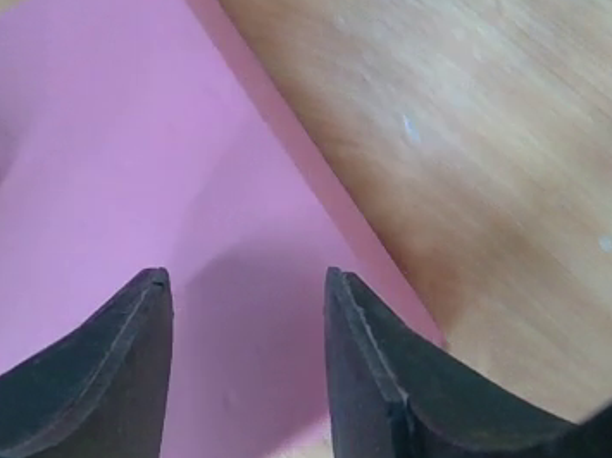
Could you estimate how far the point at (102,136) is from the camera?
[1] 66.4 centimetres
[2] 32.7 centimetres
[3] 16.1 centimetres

3

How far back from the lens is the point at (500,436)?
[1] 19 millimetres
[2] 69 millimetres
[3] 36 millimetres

2

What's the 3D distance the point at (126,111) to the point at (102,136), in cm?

0.8 centimetres.

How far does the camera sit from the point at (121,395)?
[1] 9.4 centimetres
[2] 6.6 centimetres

1

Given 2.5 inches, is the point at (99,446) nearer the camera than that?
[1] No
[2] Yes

1

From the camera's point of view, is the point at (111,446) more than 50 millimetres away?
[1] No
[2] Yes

2

